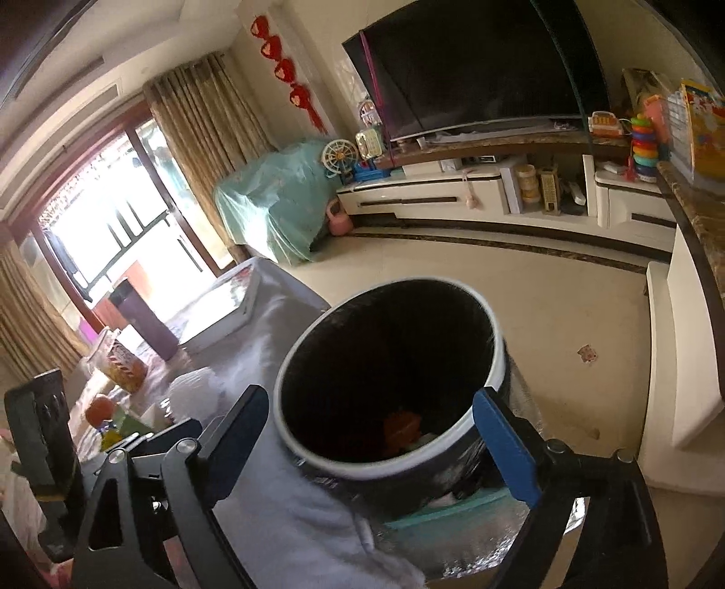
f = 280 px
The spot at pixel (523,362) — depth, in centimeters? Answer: 63.9
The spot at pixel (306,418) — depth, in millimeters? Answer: 231
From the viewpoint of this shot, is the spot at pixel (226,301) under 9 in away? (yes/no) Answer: No
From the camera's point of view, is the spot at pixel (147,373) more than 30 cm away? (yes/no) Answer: Yes
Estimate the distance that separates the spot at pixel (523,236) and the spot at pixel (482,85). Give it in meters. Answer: 0.661
